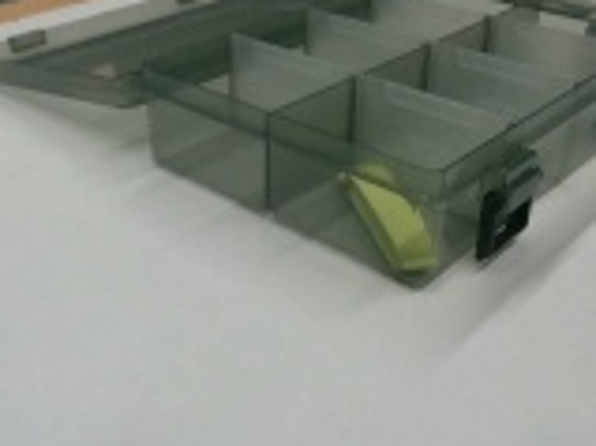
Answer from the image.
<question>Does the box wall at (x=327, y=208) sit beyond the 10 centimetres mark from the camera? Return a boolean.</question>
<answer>True</answer>
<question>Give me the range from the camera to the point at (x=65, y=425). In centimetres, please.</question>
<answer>20.1 centimetres.</answer>
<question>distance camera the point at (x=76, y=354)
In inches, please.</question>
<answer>8.8 inches.</answer>
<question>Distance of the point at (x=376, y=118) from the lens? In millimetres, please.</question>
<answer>296 millimetres.</answer>
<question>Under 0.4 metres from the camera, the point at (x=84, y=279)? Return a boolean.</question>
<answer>True</answer>
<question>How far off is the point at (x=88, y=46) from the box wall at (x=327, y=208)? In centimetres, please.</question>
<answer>22.1 centimetres.</answer>
